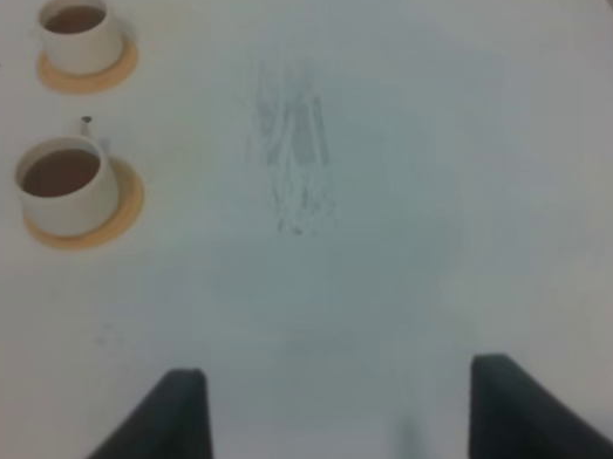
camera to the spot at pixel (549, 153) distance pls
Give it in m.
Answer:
Roughly 0.477 meters.
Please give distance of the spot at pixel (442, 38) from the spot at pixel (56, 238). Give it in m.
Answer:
Roughly 0.320 meters.
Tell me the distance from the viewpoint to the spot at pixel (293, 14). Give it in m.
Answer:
Roughly 0.573 meters.
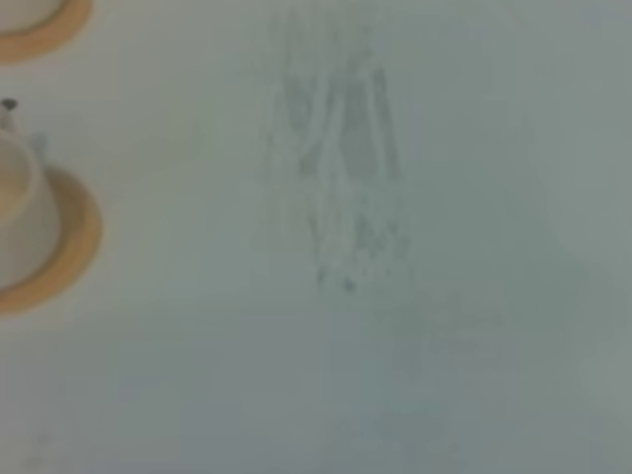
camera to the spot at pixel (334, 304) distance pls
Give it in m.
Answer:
Roughly 0.437 meters.
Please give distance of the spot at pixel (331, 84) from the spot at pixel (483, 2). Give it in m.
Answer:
Roughly 0.088 meters.
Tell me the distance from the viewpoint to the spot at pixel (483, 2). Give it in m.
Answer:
Roughly 0.542 meters.
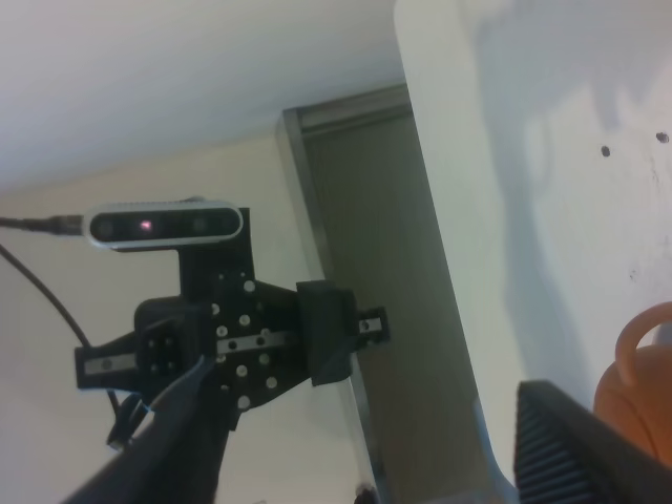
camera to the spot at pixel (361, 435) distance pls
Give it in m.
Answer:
Roughly 1.399 meters.
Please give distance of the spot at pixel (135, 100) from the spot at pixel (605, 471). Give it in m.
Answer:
Roughly 0.863 meters.
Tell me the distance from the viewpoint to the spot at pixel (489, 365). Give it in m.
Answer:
Roughly 0.661 meters.
